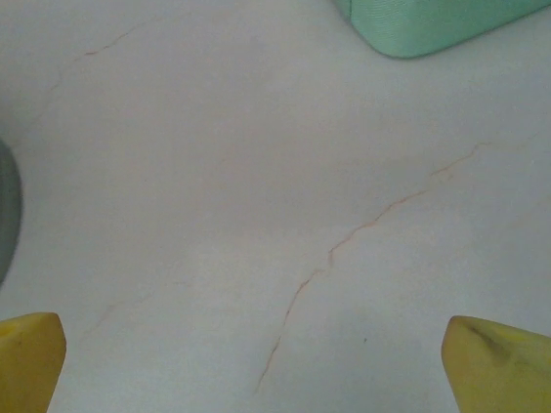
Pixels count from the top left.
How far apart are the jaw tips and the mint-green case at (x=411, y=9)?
around 7.8 in
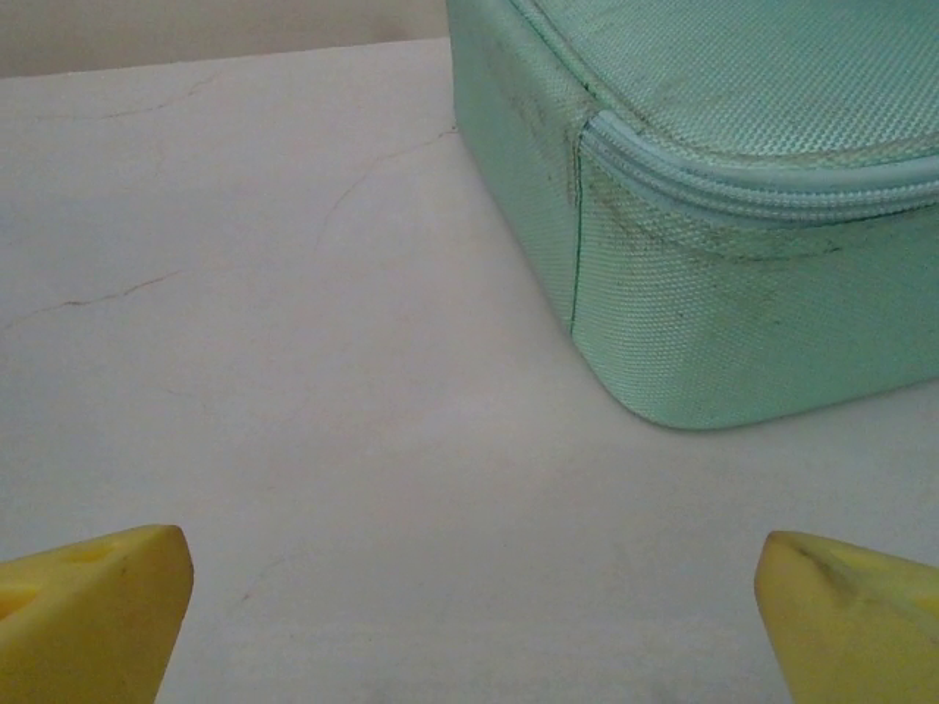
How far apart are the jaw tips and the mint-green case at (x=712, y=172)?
around 3.4 in
